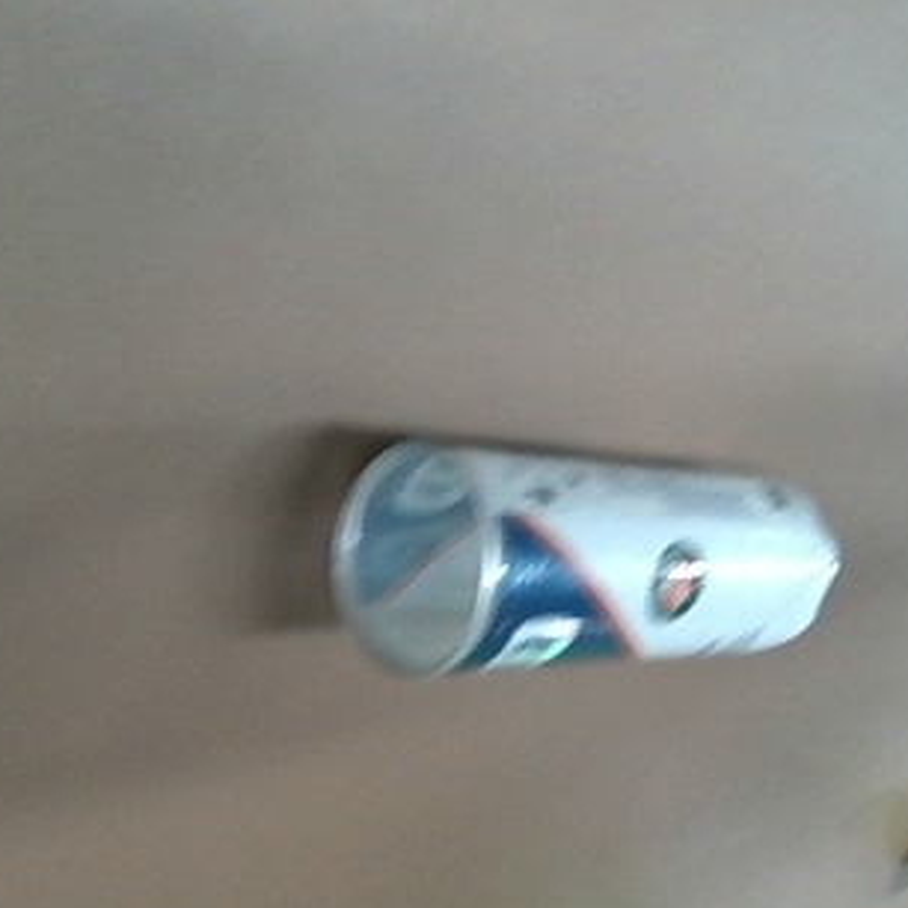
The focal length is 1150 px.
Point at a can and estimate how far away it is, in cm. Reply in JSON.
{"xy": [482, 559], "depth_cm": 34.6}
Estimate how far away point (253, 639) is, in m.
0.39
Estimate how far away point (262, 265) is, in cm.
32.7
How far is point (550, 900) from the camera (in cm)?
59.7
